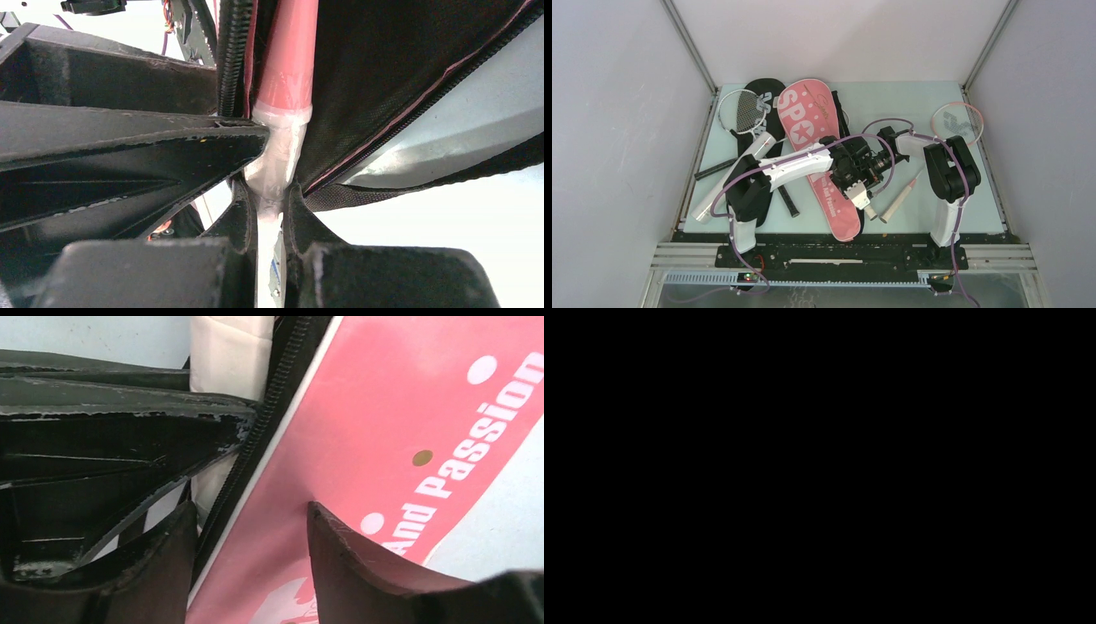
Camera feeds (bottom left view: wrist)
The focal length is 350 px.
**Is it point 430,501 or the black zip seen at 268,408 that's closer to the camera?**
the black zip seen at 268,408

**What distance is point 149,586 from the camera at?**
0.078 m

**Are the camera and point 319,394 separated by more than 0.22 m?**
nope

